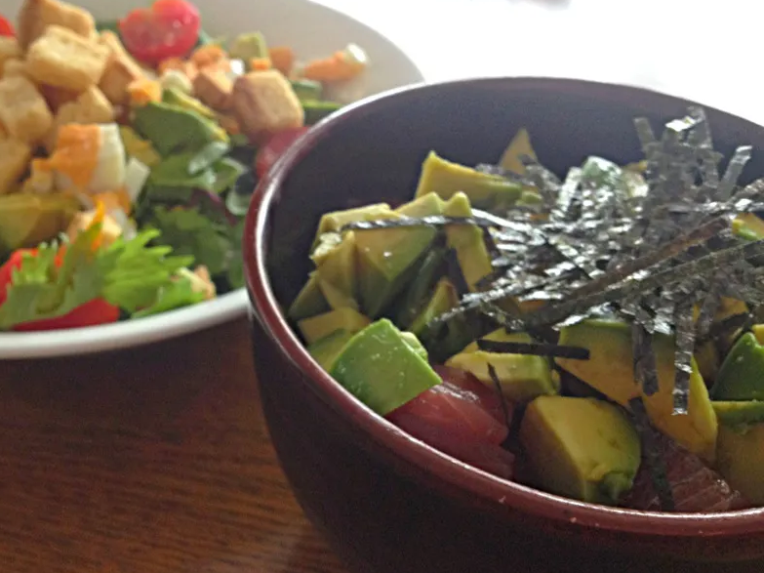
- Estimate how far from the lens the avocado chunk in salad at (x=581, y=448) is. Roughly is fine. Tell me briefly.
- The camera sees the avocado chunk in salad at (x=581, y=448) at a depth of 8 in.
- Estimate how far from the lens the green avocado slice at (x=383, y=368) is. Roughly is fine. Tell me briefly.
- The camera sees the green avocado slice at (x=383, y=368) at a depth of 8 in.
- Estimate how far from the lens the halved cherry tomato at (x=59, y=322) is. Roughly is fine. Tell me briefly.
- The camera sees the halved cherry tomato at (x=59, y=322) at a depth of 11 in.
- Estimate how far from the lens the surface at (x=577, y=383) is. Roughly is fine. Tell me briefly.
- The camera sees the surface at (x=577, y=383) at a depth of 9 in.
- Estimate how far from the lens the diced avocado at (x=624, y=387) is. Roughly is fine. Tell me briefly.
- The camera sees the diced avocado at (x=624, y=387) at a depth of 8 in.
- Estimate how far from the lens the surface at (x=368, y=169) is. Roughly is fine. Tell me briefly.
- The camera sees the surface at (x=368, y=169) at a depth of 10 in.
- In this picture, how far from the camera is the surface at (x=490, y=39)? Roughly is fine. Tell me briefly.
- The camera sees the surface at (x=490, y=39) at a depth of 17 in.
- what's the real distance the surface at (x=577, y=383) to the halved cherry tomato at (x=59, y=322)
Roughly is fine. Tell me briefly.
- The surface at (x=577, y=383) and the halved cherry tomato at (x=59, y=322) are 5 in apart.
